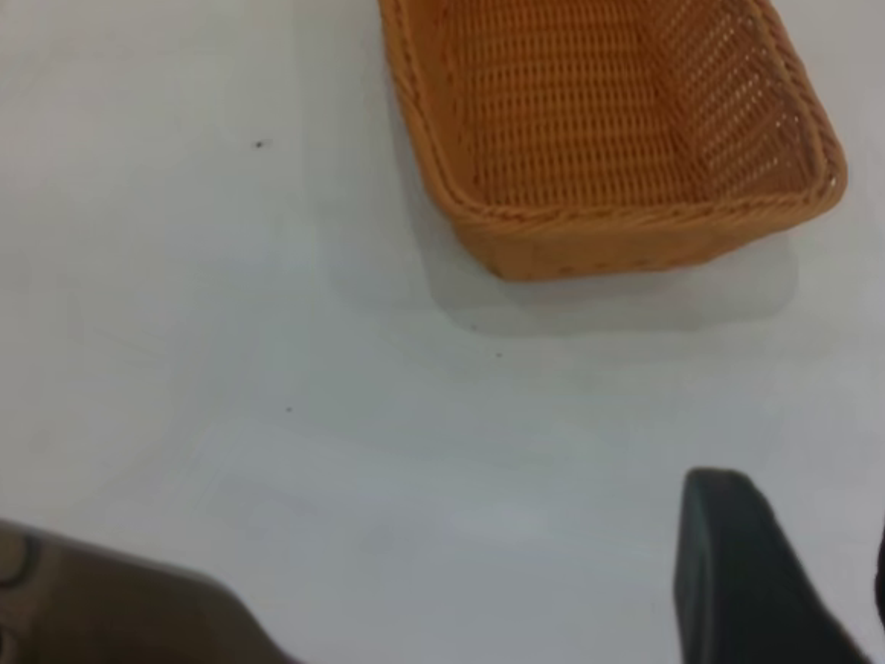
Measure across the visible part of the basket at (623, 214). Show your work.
Actual span ~ 19.7 cm
Edges: (401, 110), (807, 77)
Span in the image = sqrt((807 - 401)**2 + (110 - 77)**2) = 407 px
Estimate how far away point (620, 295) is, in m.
0.491
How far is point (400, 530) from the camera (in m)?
0.421
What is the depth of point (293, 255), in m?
0.496
